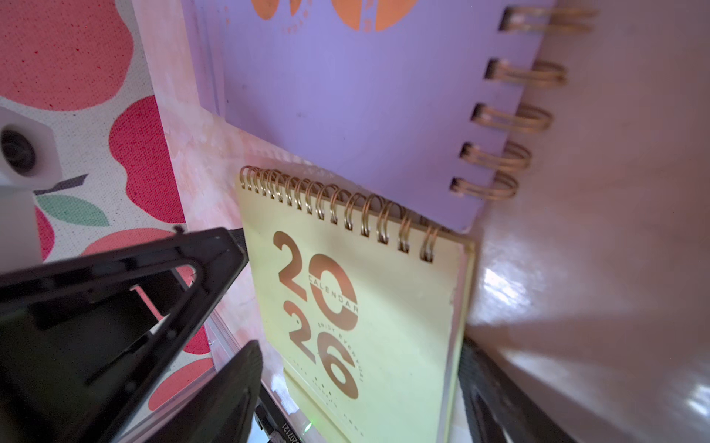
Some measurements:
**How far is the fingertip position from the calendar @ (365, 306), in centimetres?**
1.9

